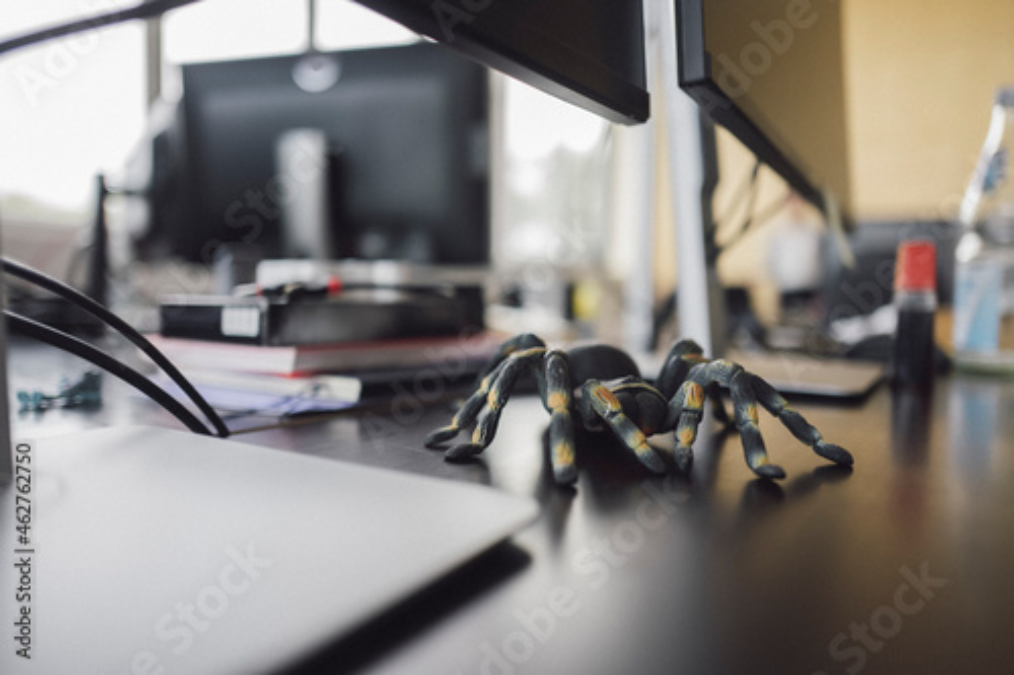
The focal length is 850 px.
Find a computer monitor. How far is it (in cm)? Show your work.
Pixel: (359, 157)
Opposite edges: (153, 169), (485, 148)
Size in the image = sqrt((485 - 153)**2 + (169 - 148)**2) = 333 px
Actual size ~ 44.3 cm
Distance = focal length * actual size / size in the image = 850 * 44.3 / 333 = 113.1 cm
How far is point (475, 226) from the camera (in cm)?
112.1
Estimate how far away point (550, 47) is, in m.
0.408
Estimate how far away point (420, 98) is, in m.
1.071
